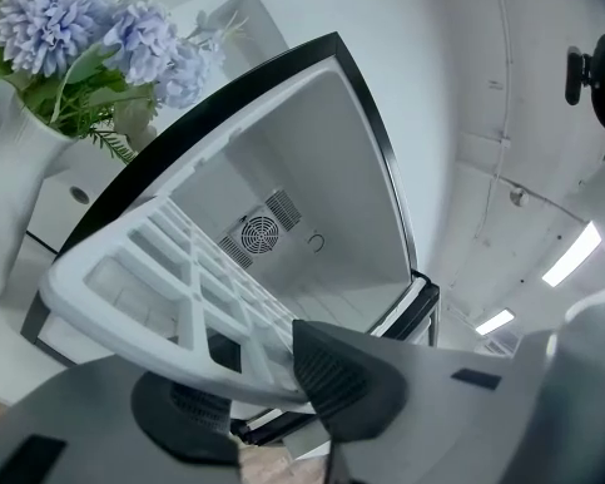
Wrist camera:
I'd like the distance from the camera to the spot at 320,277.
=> 45.1 cm.
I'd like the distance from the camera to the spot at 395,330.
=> 31.4 cm.
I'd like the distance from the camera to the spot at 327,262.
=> 46.9 cm.
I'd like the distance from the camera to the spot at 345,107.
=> 16.3 cm.
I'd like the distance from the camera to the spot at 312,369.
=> 8.4 cm.
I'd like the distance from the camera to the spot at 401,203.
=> 23.4 cm.
